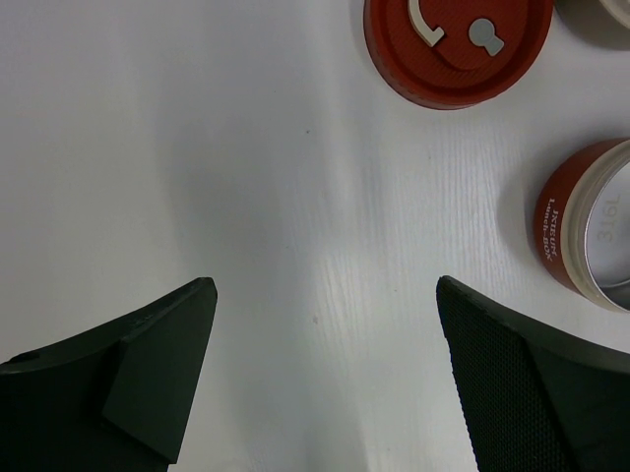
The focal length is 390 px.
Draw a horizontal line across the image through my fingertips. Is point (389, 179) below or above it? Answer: In the image, point (389, 179) is above the fingertips.
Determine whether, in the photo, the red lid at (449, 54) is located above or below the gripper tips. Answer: The red lid at (449, 54) appears above the gripper tips in the photo.
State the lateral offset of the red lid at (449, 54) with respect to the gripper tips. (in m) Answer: Approximately 0.078 m to the right.
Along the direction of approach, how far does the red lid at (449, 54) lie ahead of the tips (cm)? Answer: About 15.9 cm.
